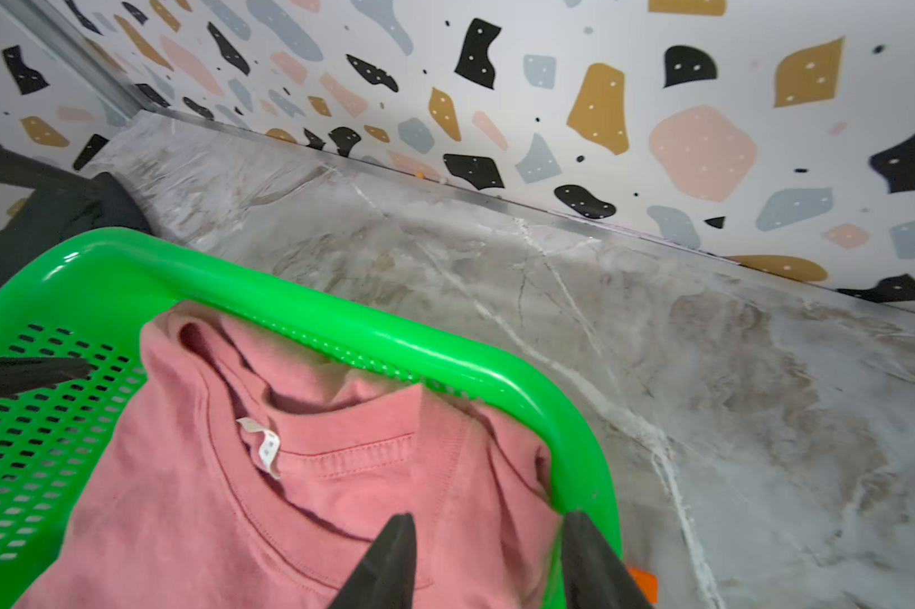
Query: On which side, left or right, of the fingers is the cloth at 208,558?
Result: Left
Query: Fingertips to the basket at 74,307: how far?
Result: 315 mm
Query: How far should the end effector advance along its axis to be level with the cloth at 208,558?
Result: 53 mm
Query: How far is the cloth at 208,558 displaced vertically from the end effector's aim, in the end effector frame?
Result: Down: 95 mm
